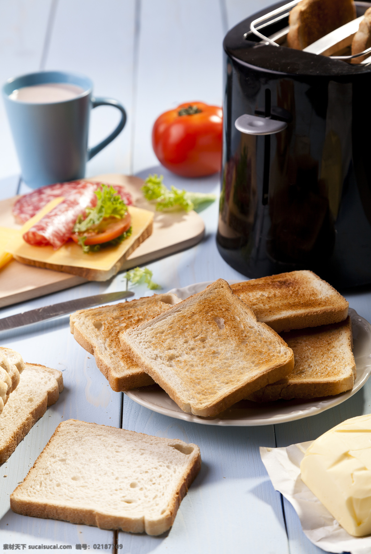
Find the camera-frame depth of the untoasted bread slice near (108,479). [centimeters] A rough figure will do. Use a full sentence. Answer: The untoasted bread slice near (108,479) is at a depth of 53 centimeters.
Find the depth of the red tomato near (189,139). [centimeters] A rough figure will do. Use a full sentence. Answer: The red tomato near (189,139) is at a depth of 82 centimeters.
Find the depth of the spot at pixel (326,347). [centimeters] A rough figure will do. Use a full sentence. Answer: The spot at pixel (326,347) is at a depth of 59 centimeters.
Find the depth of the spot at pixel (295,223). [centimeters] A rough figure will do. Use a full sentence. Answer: The spot at pixel (295,223) is at a depth of 64 centimeters.
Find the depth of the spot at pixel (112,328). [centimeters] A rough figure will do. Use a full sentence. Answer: The spot at pixel (112,328) is at a depth of 62 centimeters.
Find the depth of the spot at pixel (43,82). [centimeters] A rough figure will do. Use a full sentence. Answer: The spot at pixel (43,82) is at a depth of 84 centimeters.
